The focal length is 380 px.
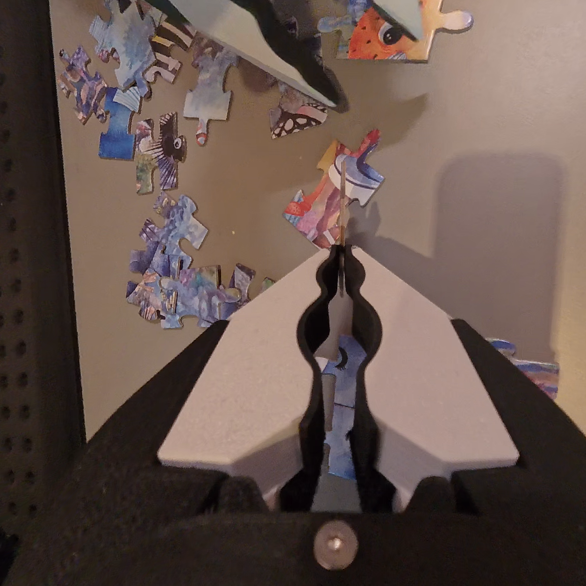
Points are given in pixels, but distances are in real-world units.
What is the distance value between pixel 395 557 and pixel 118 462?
0.047 meters

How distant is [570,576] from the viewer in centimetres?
4.3

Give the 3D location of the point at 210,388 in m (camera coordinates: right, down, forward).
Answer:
(-0.016, 0.019, 0.080)

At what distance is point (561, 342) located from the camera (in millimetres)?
134

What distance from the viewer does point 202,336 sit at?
0.093 meters

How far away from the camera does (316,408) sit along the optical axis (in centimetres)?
7.3

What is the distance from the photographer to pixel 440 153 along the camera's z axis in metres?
0.158

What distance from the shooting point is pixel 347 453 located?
181mm

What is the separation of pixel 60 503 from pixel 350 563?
0.146 ft

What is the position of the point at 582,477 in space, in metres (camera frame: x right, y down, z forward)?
(0.047, 0.030, 0.056)

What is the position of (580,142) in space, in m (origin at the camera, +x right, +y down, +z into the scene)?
(0.111, -0.058, 0.130)

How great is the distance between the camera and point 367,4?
17.5cm

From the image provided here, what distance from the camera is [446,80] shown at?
156mm

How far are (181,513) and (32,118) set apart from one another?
32.6cm

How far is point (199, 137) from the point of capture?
0.754 feet
